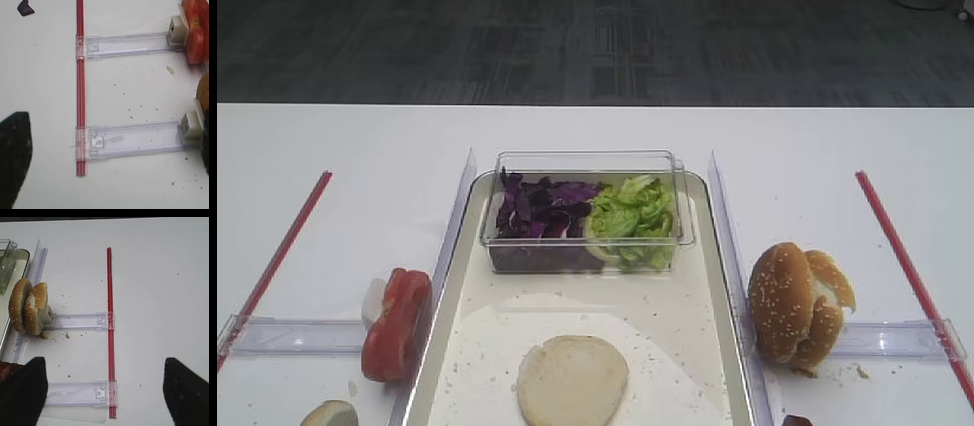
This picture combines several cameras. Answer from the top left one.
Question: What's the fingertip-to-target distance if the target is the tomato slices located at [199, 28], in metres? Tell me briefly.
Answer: roughly 0.261 m

